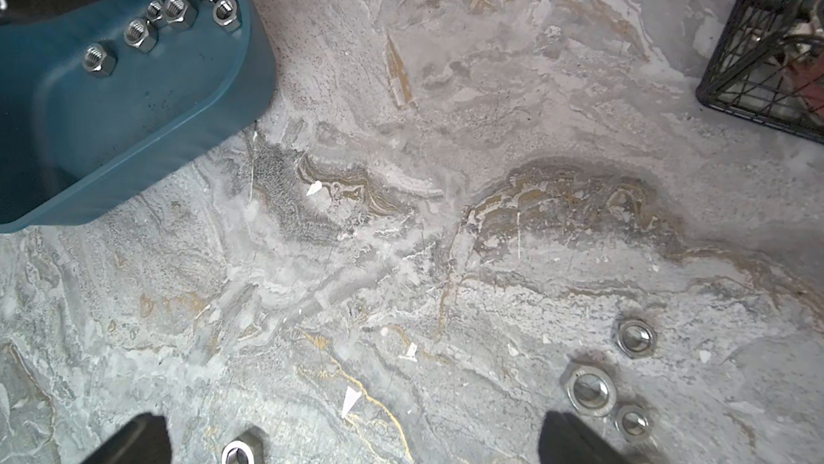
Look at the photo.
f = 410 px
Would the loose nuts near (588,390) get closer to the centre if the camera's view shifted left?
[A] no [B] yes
[A] no
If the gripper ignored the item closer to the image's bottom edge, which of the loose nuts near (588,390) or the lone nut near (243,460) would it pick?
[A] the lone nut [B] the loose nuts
[B] the loose nuts
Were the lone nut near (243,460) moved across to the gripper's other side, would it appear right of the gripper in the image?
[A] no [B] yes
[B] yes
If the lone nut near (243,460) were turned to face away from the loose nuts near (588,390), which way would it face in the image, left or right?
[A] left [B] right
[A] left
